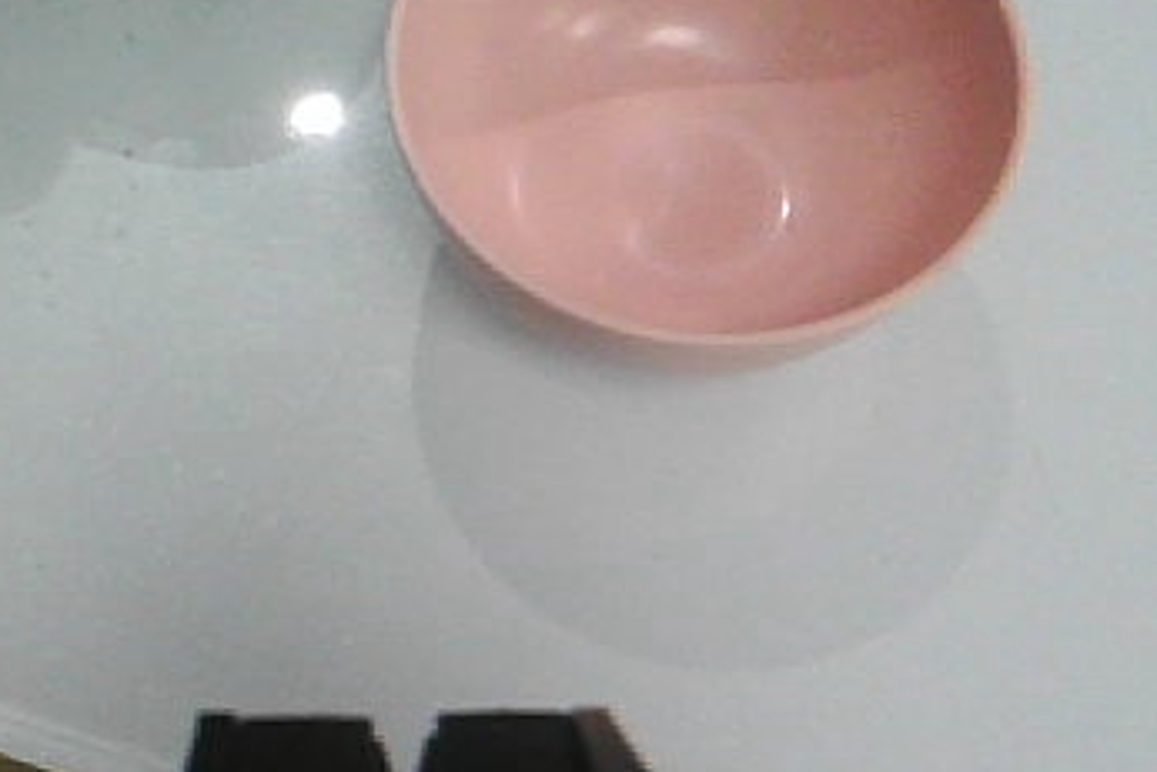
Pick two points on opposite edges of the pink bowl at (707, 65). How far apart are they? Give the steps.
Actual size ≈ 13.2 cm
Edges: (393, 40), (1016, 118)
Size in the image = sqrt((1016 - 393)^2 + (118 - 40)^2) = 628 px
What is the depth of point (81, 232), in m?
0.403
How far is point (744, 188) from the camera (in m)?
0.392
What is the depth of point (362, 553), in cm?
37.1
